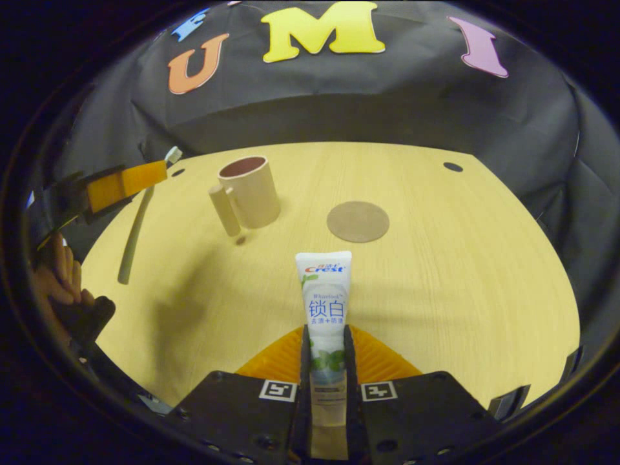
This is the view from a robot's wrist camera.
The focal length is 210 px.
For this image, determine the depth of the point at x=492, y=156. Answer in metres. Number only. 0.415
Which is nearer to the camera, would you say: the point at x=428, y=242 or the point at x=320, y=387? point at x=320, y=387
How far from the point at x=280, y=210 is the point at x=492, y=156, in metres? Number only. 0.652
